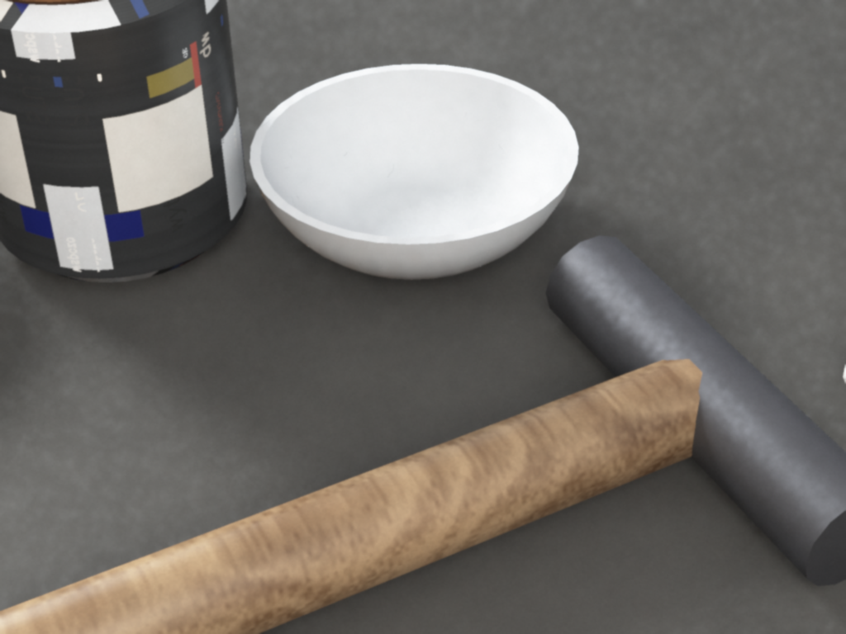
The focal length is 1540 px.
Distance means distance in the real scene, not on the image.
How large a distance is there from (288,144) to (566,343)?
10.7 centimetres

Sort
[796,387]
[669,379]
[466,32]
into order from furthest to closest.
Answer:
[466,32] → [796,387] → [669,379]

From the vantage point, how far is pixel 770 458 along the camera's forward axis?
0.349 metres

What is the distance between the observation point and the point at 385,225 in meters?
0.455

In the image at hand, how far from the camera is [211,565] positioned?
325 millimetres

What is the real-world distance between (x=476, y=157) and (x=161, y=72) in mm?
112

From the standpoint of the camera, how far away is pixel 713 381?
0.367 metres

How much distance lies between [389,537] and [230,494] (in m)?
0.056

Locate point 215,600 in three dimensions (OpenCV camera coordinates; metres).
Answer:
(-0.044, 0.060, 0.323)

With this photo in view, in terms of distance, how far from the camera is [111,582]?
1.055 ft

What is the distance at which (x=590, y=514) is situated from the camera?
369 millimetres

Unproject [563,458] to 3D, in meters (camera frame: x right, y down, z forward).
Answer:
(0.032, 0.033, 0.353)

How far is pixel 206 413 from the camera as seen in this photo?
399mm

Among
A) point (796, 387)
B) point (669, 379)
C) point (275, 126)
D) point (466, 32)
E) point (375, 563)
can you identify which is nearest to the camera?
point (375, 563)

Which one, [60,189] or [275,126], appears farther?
[275,126]

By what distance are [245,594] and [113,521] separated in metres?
0.059

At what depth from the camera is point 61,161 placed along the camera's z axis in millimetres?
410

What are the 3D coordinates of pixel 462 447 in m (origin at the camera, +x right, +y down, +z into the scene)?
(0.009, 0.030, 0.351)

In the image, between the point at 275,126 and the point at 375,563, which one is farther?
the point at 275,126

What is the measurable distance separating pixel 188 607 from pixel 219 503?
2.17 inches

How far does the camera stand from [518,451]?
1.151ft

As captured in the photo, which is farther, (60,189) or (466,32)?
(466,32)

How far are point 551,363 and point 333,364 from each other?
0.059 metres
